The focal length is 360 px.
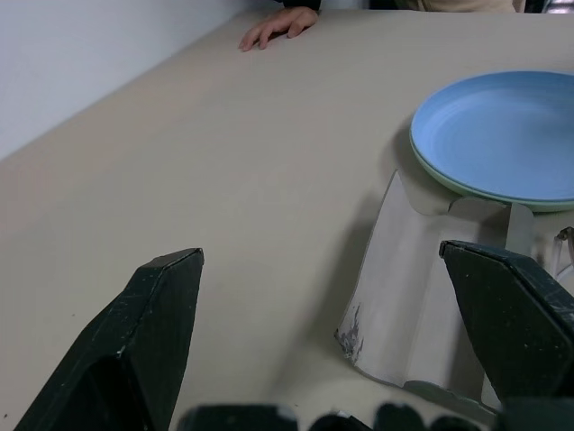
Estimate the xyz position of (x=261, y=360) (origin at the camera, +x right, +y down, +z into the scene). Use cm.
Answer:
(-1.6, 9.2, 22.3)

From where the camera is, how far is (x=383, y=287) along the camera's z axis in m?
0.24

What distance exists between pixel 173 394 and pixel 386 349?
0.554 feet

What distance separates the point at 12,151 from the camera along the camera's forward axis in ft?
1.69

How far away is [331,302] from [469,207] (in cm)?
12.8

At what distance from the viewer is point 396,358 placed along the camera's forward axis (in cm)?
21.0

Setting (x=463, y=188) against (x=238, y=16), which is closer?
(x=463, y=188)

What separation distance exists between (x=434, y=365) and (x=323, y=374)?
0.07m

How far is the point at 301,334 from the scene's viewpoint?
0.23 metres

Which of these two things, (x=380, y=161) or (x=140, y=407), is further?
(x=380, y=161)

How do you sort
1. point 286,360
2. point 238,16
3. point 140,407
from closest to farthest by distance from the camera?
point 140,407, point 286,360, point 238,16

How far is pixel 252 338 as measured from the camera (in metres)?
0.23

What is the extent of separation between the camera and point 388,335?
8.63 inches

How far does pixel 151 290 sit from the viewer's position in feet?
0.23

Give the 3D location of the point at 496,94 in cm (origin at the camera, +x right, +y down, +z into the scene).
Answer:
(22.0, -12.8, 37.0)

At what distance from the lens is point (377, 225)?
24.2 centimetres

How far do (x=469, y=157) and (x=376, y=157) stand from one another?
0.279 ft

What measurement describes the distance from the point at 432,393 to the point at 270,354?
0.10 meters

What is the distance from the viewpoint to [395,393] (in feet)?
0.66

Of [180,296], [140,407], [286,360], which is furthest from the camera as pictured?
[286,360]

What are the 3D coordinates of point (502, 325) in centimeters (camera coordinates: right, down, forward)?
(4.6, 2.4, 7.5)

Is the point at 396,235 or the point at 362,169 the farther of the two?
the point at 362,169

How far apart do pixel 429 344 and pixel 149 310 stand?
0.19 metres
